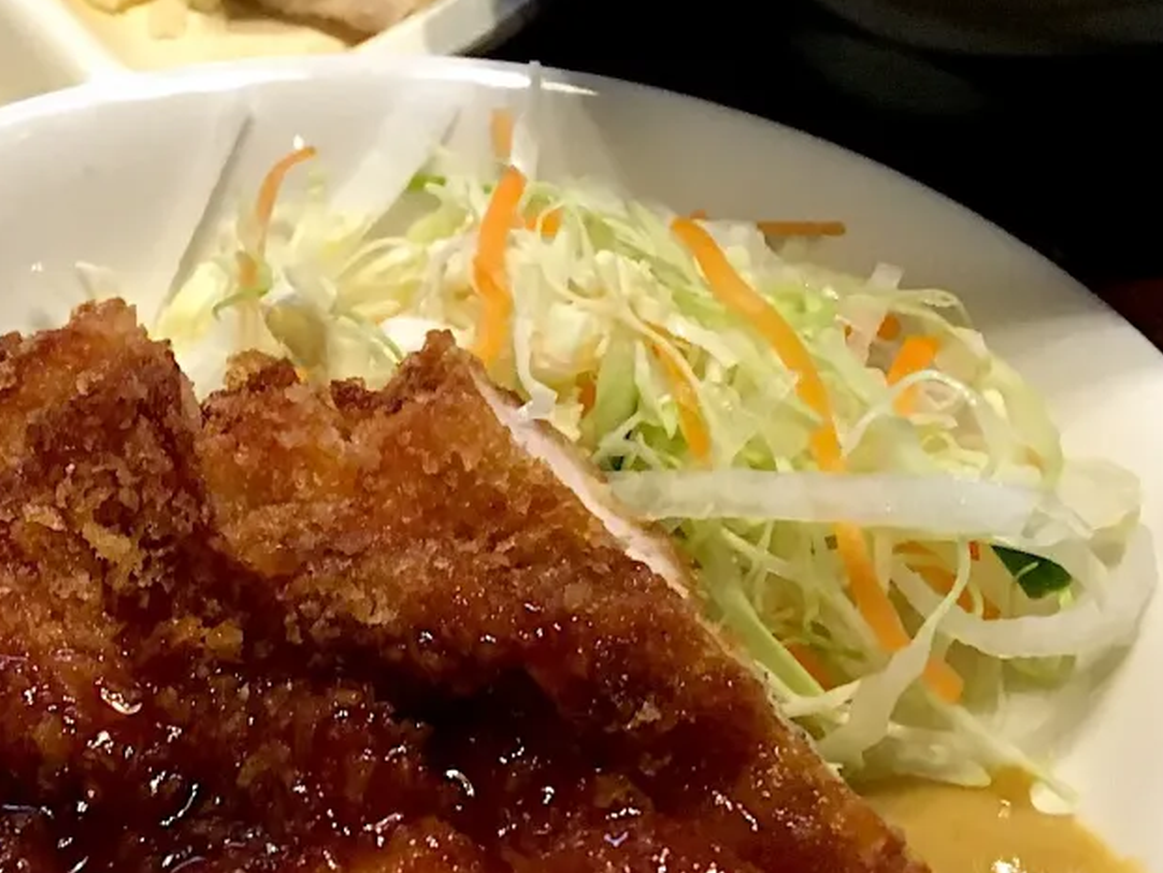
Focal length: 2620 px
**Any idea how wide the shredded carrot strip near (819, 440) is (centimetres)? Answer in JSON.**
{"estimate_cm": 0.3}

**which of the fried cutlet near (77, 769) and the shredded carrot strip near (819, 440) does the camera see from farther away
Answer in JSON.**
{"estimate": "shredded carrot strip"}

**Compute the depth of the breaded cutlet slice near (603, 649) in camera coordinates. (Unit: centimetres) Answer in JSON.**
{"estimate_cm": 29.0}

